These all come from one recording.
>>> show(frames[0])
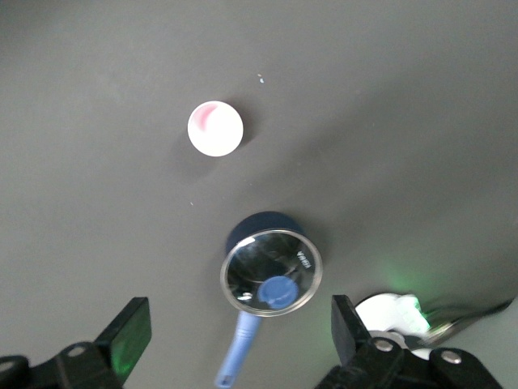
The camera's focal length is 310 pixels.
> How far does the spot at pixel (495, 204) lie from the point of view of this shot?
64.3 cm
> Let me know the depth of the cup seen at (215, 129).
47.4 cm
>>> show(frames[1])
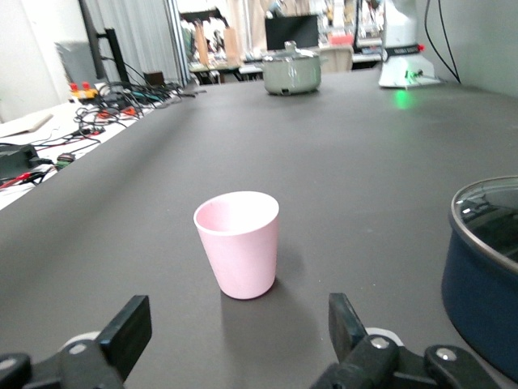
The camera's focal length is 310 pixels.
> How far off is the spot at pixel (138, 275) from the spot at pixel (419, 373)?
30.6 cm
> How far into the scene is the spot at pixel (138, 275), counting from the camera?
34.1 cm
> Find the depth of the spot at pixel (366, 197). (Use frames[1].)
45.1 cm
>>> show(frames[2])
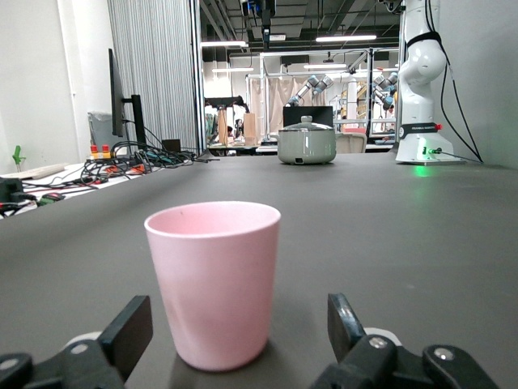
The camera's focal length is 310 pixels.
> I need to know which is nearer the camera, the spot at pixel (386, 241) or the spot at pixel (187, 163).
the spot at pixel (386, 241)
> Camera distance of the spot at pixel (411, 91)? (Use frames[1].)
113.0 cm
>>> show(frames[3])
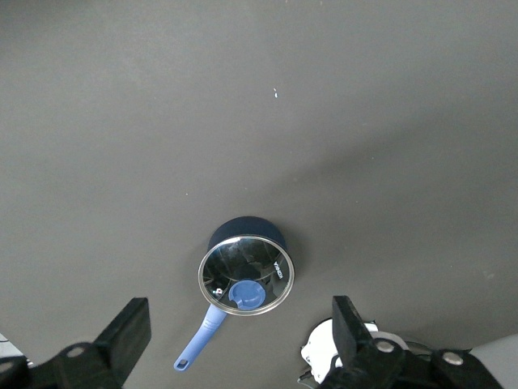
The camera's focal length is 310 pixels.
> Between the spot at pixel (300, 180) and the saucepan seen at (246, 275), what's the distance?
19.8 cm
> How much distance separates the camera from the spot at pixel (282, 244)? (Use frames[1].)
36.7 cm
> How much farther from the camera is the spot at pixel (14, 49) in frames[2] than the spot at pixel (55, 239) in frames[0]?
190.7 cm
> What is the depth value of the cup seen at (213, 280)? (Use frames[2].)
15.2 cm
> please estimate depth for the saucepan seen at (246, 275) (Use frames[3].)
54.7 cm
